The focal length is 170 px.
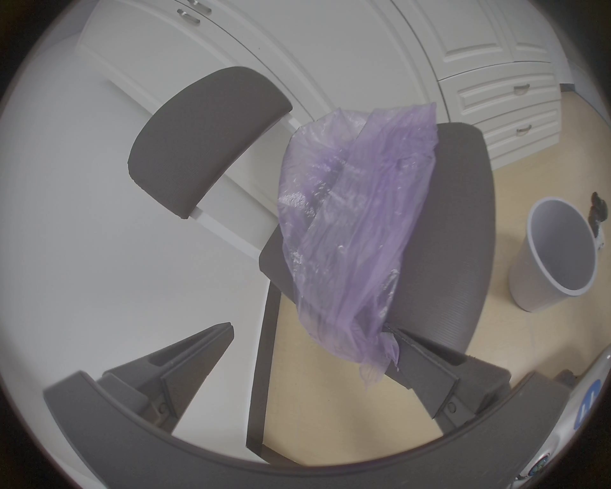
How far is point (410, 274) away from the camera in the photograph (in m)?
0.14

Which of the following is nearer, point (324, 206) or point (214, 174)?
point (324, 206)

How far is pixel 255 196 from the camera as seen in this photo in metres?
0.69

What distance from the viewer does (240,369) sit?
56.6 centimetres

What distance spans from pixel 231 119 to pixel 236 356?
80.0 cm

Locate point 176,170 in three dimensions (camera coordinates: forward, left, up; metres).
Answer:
(0.239, 0.237, 0.138)

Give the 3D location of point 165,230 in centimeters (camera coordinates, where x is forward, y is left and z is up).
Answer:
(53.4, 55.7, 5.8)

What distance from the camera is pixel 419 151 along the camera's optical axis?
0.17 metres

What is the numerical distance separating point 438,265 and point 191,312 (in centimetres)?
71.7

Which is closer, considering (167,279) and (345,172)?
(345,172)

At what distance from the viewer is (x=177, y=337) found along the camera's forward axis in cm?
44.1

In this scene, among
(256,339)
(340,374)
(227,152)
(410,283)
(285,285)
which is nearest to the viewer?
(410,283)

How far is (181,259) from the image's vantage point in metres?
0.56

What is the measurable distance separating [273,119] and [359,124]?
21.3 centimetres

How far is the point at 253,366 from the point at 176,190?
738mm

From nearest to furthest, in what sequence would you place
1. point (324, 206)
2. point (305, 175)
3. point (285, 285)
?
point (324, 206) → point (305, 175) → point (285, 285)

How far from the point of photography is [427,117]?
195mm

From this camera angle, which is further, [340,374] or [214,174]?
[340,374]

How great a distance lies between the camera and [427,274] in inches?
4.91

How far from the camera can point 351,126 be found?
234 mm

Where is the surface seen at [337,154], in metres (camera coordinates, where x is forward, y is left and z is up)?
(0.211, -0.045, 0.127)

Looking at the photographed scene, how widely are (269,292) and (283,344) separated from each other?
0.910 feet

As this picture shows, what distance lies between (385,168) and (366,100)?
393 millimetres
